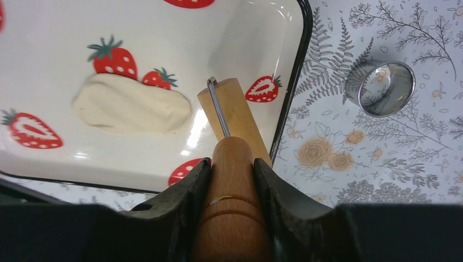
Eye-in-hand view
true length of the dough (cm): 12.2
the dough depth estimate (cm): 27.4
closer to camera (the strawberry-printed tray vs the wooden handle at pixel (232, 239)): wooden handle
